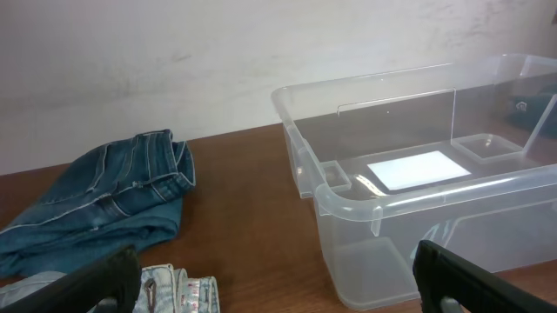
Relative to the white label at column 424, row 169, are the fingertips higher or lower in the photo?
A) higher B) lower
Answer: B) lower
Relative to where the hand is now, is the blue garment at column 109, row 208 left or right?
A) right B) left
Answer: B) left
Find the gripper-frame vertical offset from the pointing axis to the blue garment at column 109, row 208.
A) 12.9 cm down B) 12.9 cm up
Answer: A) 12.9 cm down
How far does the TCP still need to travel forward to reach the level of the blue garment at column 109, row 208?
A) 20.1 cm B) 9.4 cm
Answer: A) 20.1 cm
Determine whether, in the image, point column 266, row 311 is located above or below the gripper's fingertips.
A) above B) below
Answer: B) below
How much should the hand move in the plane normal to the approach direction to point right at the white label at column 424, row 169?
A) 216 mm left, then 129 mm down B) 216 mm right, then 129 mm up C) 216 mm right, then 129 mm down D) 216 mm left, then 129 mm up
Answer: C) 216 mm right, then 129 mm down
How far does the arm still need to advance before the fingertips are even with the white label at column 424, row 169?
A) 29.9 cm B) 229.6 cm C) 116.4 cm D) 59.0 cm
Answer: A) 29.9 cm
